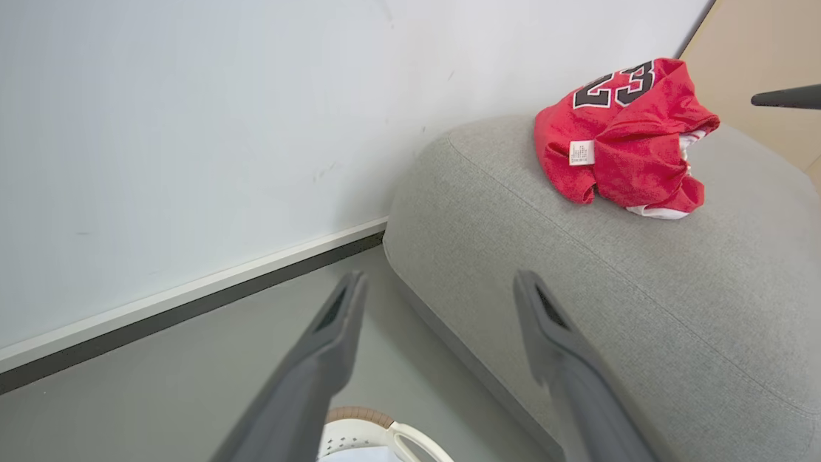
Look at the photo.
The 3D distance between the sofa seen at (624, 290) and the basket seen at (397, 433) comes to 10.6in.
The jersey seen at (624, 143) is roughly 7.4in across.
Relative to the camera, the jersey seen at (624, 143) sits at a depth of 15.4in.
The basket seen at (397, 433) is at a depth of 14.1in.
